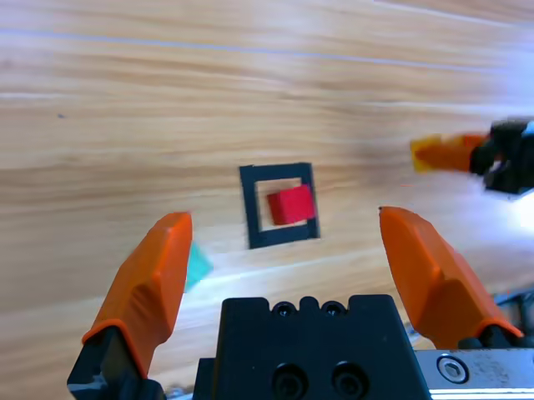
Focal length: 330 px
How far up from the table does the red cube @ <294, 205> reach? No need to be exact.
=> It's 41 millimetres tall.
